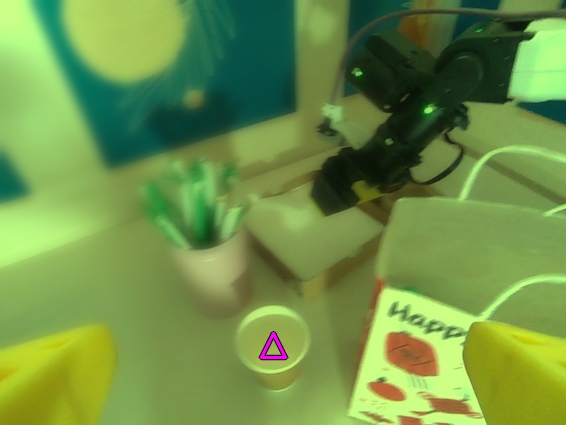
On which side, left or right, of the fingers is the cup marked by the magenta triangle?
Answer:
Left
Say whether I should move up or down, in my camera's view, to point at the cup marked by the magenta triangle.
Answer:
Down
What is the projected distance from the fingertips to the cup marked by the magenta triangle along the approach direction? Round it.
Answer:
30 cm
